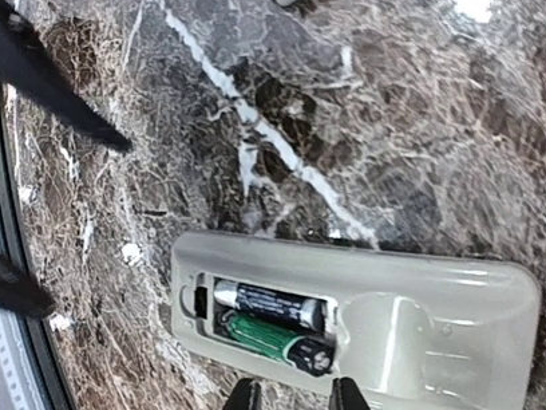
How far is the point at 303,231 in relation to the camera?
16.1cm

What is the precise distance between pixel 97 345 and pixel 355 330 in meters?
0.18

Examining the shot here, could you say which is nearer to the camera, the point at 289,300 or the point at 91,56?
the point at 289,300

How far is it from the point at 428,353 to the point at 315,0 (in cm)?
12.5

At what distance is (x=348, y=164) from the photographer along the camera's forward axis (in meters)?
0.15

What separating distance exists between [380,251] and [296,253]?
0.03 m

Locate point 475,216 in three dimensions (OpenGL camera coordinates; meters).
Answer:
(0.059, -0.004, -0.125)

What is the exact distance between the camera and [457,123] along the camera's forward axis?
0.419 ft

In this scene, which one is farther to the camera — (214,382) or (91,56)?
(91,56)

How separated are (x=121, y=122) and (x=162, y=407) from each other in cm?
14.6

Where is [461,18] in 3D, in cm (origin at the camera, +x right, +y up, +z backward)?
(5.8, 5.7, -12.4)

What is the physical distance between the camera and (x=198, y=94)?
19.1 centimetres

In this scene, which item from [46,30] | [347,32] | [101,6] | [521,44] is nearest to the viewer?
[521,44]

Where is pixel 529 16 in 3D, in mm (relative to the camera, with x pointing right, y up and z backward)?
(75, 54, -112)

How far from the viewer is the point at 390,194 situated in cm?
14.1

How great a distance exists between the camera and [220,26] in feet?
0.60

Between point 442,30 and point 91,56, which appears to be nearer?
point 442,30

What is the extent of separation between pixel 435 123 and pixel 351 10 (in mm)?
51

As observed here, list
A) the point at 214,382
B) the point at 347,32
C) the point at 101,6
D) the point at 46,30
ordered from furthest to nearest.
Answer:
the point at 46,30, the point at 101,6, the point at 214,382, the point at 347,32

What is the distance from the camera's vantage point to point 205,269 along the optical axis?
0.530 feet

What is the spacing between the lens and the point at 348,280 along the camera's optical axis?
0.425ft

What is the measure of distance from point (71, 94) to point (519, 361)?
14.0 centimetres

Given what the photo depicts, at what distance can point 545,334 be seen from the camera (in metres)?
0.11
